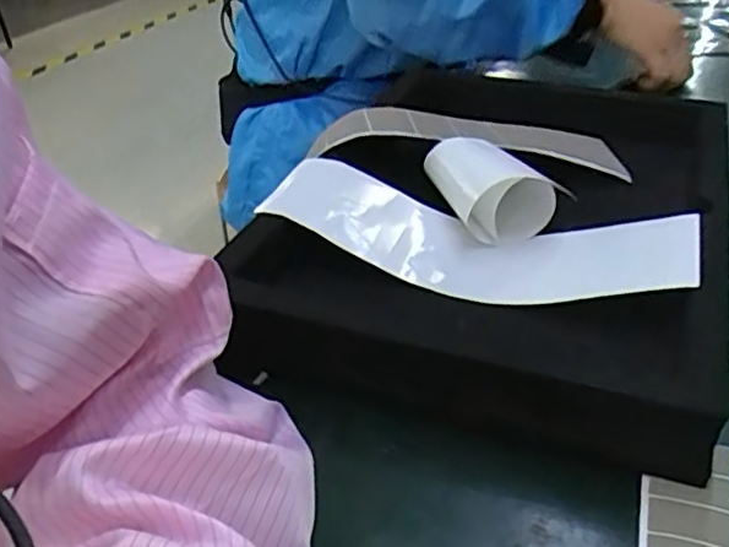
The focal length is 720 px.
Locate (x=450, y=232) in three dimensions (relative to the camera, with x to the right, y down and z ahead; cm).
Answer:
(6.3, -3.0, 52.8)

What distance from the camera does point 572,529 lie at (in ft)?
1.105

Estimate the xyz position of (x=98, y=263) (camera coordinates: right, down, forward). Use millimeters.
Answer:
(-101, -4, 275)

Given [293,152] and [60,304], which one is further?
[293,152]

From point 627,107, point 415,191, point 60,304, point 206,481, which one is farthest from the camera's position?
point 627,107

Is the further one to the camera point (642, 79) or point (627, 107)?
point (642, 79)

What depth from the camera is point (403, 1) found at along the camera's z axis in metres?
0.683

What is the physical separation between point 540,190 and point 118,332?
0.323 m

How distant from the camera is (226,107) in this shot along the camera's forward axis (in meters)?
1.065

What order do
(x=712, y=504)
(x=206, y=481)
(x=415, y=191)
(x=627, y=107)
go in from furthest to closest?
(x=627, y=107), (x=415, y=191), (x=712, y=504), (x=206, y=481)

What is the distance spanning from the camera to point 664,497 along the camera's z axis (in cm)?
34.5

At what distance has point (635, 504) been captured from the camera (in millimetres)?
345

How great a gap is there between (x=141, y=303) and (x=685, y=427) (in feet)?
0.824

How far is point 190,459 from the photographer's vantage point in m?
0.291

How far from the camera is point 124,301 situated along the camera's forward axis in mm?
272

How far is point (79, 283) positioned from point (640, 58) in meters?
0.668

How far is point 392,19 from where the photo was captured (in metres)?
0.712

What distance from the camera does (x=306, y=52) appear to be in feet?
3.002

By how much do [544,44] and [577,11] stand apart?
4.5cm

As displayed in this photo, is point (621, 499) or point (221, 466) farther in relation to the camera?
point (621, 499)

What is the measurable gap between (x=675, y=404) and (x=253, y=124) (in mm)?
800

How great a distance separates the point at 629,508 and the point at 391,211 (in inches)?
10.44

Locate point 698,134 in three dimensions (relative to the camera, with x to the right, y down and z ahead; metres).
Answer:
(0.295, -0.123, 0.625)
